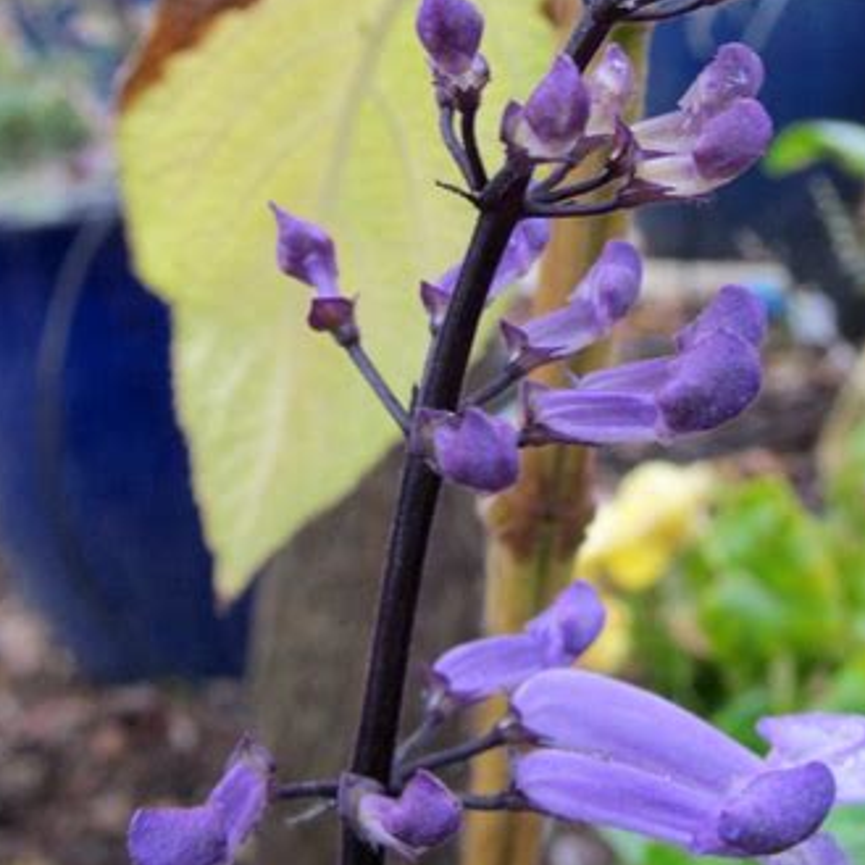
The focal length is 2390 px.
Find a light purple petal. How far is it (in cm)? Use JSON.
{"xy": [629, 729], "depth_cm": 18.7}
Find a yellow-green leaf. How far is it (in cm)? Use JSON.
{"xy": [329, 156], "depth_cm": 24.6}
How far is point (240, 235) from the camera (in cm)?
24.9
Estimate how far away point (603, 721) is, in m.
0.188
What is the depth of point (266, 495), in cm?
25.3
